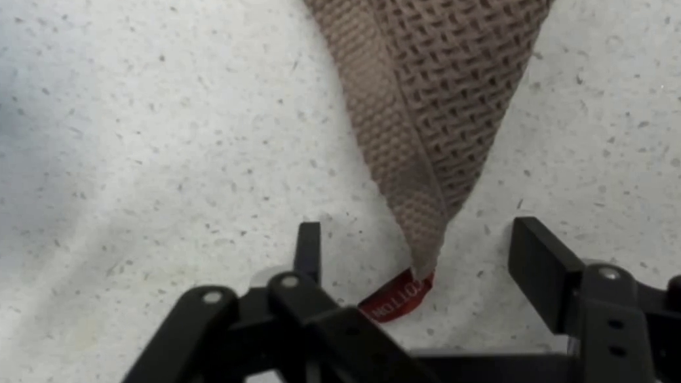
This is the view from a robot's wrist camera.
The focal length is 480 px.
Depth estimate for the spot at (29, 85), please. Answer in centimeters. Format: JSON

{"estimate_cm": 16.8}

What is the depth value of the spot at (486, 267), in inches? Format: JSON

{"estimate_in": 6.9}

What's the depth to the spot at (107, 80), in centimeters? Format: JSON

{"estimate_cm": 16.5}

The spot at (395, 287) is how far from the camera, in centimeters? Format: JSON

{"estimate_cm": 17.9}

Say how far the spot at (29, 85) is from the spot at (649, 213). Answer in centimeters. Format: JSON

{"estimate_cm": 22.0}

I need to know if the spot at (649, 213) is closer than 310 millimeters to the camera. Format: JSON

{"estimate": true}

